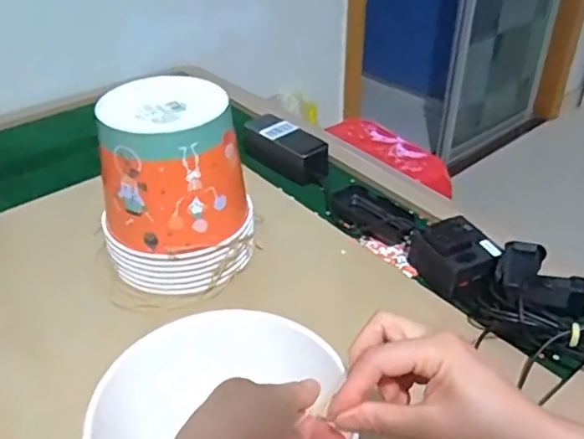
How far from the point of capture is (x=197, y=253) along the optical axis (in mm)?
613

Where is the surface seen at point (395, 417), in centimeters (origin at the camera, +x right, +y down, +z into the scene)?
(5.7, 11.0, 33.1)

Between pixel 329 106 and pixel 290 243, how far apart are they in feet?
3.771

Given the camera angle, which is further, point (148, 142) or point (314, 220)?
point (314, 220)

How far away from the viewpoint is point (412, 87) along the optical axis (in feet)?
8.688

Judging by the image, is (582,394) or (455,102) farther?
(455,102)

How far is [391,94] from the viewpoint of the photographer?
273.8 cm

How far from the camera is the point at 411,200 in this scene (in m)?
0.763

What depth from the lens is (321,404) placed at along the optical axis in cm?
37.4

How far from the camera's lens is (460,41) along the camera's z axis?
2229mm

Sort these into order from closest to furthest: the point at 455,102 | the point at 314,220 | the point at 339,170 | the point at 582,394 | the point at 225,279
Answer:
the point at 582,394
the point at 225,279
the point at 314,220
the point at 339,170
the point at 455,102

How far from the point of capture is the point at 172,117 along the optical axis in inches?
23.16

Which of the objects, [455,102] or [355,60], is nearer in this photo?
[355,60]

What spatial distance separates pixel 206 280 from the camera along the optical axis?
2.081ft

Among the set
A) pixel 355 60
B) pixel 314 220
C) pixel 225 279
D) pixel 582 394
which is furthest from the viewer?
pixel 355 60

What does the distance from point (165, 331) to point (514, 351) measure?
346 millimetres

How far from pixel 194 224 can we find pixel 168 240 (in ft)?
0.097

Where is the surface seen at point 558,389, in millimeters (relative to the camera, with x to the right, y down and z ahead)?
(242, 154, 542)

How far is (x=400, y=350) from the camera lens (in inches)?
13.33

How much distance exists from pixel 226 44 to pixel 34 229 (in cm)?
118.7

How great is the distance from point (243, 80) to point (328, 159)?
1035mm

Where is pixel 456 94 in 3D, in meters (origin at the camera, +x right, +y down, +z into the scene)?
(0.629, -0.479, 2.286)

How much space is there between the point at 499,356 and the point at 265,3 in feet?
4.470
